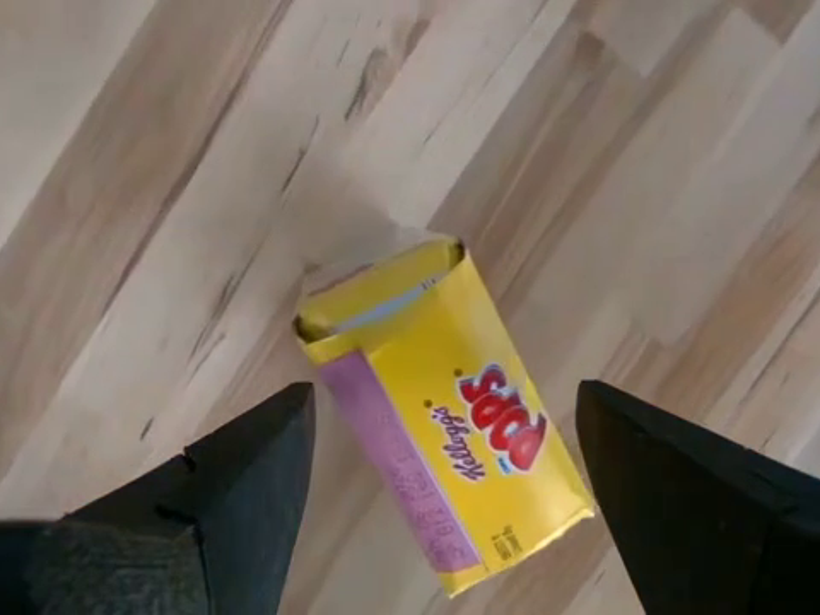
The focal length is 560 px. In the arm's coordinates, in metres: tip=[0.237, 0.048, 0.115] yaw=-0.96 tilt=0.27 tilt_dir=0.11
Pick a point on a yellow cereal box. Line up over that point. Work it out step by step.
Yellow cereal box: pixel (402, 333)
Where the gripper would land: (442, 388)
Gap right in the picture: about -0.009 m
Gap up in the picture: about 0.012 m
Picture right, in the arm's axes = (cos(yaw), sin(yaw)) = (cos(-0.96), sin(-0.96)) = (0.574, -0.819)
Picture up, in the arm's axes = (-sin(yaw), cos(yaw)) = (0.819, 0.574)
Move = gap right * picture right + gap up * picture up = -0.009 * (0.574, -0.819) + 0.012 * (0.819, 0.574) = (0.005, 0.014) m
Target = tip + move = (0.237, 0.048) + (0.005, 0.014) = (0.242, 0.062) m
Length of the move = sqrt(0.005^2 + 0.014^2) = 0.015 m
Lined up before the move (within 0.02 m)? 0.015 < 0.02, so yes
